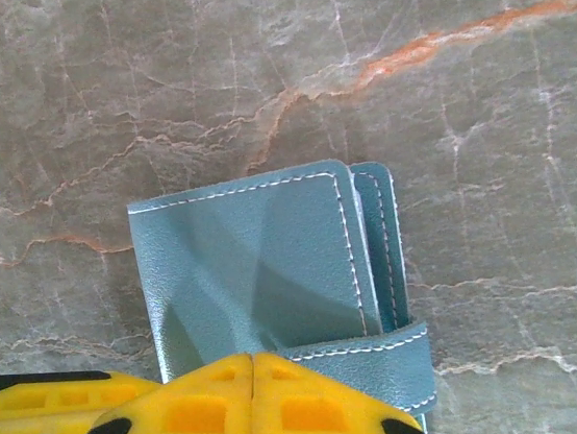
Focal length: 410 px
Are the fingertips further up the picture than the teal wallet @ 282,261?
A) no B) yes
A
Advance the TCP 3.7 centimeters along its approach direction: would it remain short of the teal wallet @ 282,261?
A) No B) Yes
A
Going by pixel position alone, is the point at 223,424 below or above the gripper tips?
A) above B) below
B
